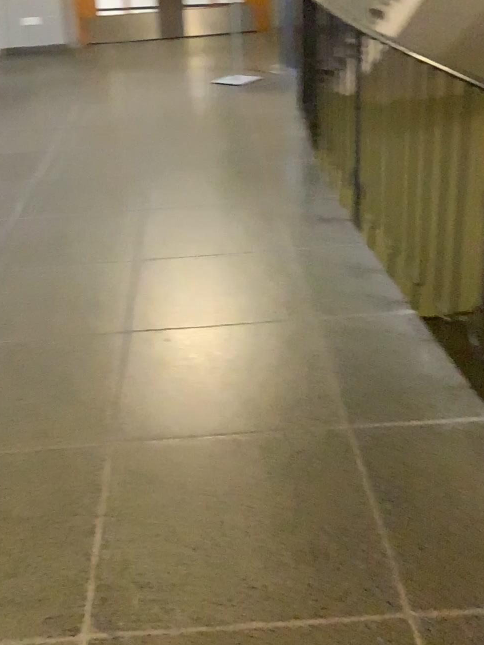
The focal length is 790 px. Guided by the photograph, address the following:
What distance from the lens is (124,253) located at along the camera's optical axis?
11.7 ft

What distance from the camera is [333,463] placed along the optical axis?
2199mm

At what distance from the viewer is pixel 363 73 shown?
3.13 m

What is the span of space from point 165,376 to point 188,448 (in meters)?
0.39

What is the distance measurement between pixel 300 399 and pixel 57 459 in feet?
2.45

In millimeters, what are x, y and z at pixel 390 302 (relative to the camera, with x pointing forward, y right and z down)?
(3000, 552, -77)

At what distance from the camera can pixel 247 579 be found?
185 cm

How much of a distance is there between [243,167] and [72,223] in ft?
3.77

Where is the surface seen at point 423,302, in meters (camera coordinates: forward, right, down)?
(2.55, 0.57, -0.07)

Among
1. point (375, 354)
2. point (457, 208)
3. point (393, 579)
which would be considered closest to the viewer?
point (393, 579)

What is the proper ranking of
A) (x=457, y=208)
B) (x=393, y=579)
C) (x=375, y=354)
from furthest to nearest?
(x=375, y=354), (x=457, y=208), (x=393, y=579)

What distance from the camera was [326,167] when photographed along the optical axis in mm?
4264

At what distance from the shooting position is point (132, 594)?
1828 mm

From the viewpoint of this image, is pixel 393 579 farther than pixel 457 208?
No

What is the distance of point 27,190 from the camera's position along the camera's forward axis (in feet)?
14.5

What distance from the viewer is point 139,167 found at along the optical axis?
467 centimetres

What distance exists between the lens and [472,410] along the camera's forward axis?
2.37 meters

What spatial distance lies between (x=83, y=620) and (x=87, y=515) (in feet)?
1.09

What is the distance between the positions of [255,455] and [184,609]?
55cm

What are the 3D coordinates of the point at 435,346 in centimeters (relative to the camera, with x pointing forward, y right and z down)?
(270, 64, 8)

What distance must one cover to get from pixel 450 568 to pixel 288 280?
5.17 ft
